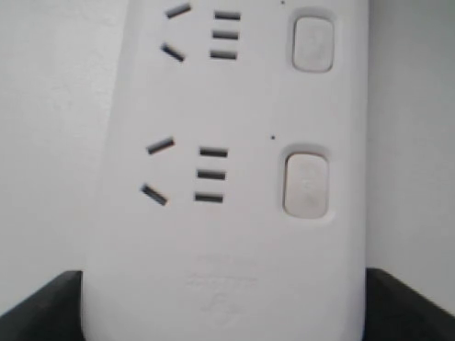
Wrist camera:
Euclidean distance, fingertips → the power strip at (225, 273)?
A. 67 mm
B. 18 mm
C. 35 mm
B
